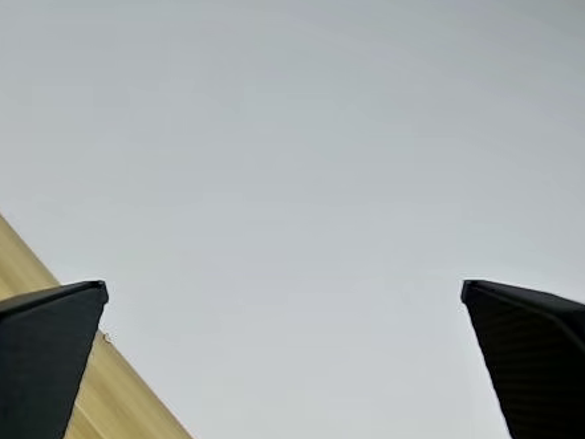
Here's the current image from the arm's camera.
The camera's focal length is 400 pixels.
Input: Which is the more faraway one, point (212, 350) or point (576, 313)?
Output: I'd go with point (212, 350).
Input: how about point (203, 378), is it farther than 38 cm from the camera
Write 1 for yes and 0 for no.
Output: 1
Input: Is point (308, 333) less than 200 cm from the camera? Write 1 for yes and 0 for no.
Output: 1
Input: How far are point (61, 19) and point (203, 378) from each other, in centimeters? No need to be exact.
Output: It's about 79 cm.
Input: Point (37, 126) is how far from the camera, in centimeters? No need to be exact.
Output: Its depth is about 82 cm.
